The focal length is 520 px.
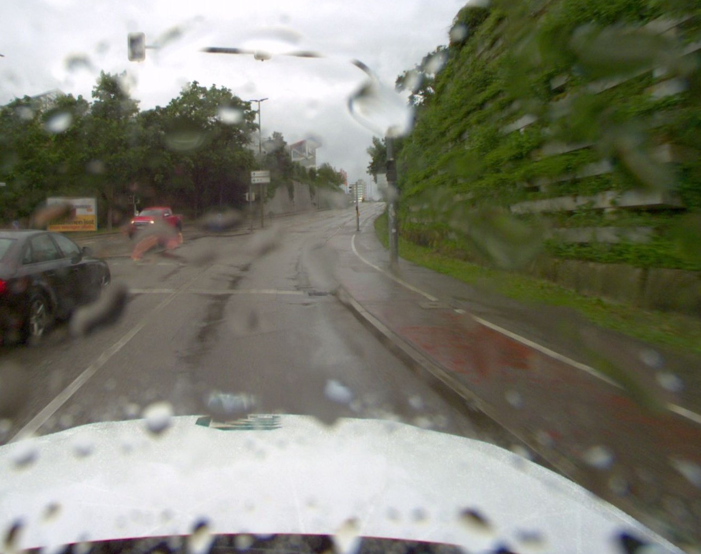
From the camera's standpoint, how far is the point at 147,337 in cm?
644

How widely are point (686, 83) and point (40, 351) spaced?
9919 millimetres

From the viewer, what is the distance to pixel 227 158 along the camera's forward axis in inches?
1891

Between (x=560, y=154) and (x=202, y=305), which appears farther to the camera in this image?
(x=560, y=154)

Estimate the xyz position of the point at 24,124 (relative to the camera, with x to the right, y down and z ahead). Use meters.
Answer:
(-22.93, -10.47, 31.87)

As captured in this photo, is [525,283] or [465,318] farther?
[525,283]

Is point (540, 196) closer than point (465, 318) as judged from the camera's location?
No

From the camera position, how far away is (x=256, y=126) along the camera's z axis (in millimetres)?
52269

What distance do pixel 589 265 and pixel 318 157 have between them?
32.5m

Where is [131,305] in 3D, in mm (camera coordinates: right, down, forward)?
(-3952, 542, 8875)

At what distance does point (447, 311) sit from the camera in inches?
322

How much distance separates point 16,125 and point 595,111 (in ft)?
117

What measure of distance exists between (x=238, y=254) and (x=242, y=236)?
12642 mm

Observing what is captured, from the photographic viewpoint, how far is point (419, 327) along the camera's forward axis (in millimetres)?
6964

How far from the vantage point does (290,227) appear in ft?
133

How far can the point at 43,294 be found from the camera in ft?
16.7

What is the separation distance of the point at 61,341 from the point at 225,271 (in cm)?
856

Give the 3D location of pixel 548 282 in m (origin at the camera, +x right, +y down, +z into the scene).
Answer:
(3.53, 0.03, 10.96)

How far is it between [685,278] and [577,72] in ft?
20.1

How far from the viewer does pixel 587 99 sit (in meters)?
11.4

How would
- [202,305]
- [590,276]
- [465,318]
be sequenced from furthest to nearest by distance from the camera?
[590,276]
[202,305]
[465,318]

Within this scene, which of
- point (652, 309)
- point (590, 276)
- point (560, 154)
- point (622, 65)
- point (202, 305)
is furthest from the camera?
point (560, 154)

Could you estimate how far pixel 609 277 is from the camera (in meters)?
9.30
